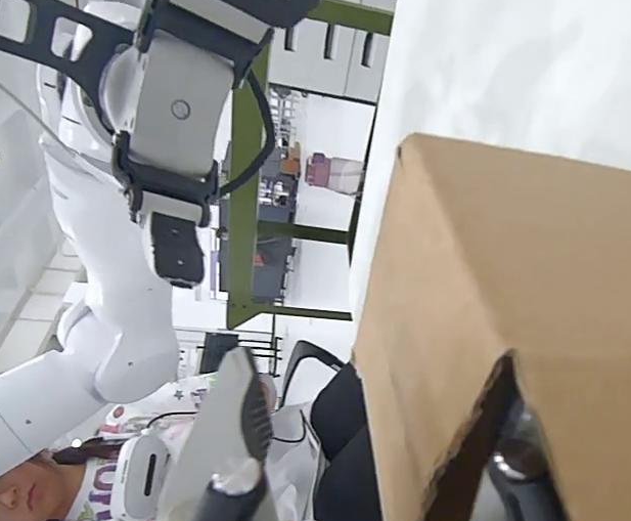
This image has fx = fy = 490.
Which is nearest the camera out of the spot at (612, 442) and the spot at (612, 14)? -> the spot at (612, 442)
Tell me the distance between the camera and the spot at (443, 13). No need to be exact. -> 35cm
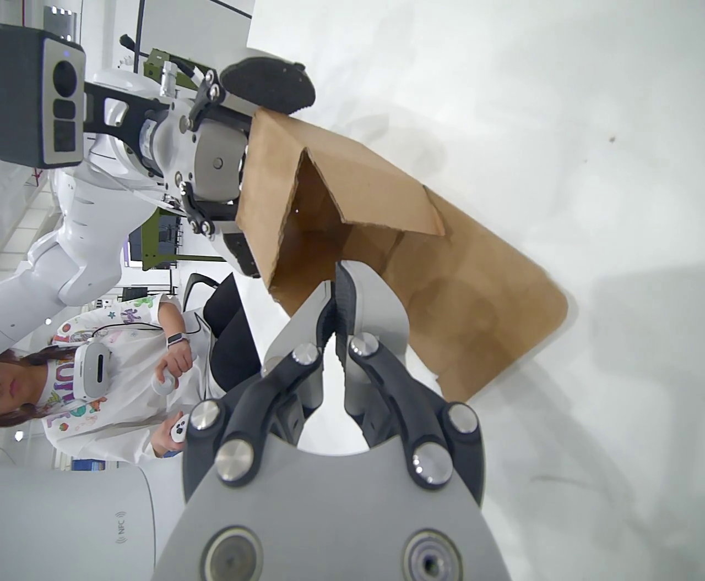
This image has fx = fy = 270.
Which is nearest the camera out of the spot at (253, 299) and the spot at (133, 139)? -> the spot at (133, 139)
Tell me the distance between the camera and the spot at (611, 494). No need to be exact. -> 8cm
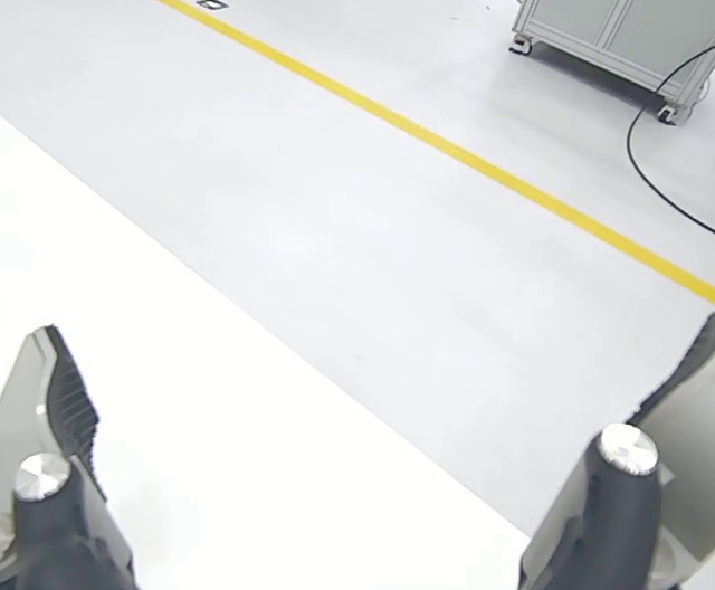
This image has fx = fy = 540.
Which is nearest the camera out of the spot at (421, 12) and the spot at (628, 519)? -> the spot at (628, 519)
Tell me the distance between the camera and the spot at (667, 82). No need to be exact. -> 245cm
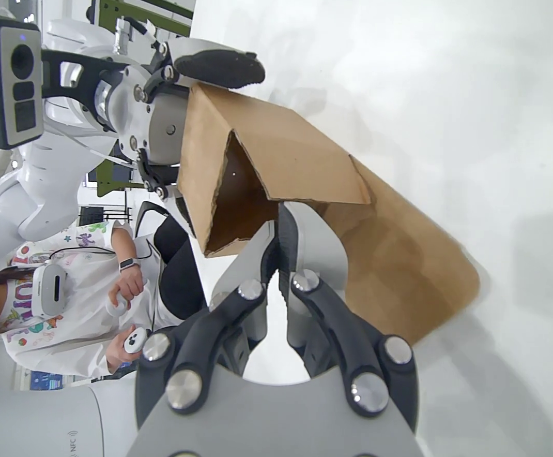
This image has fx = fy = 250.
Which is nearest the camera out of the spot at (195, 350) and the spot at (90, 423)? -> the spot at (195, 350)
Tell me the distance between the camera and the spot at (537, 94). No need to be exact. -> 7cm
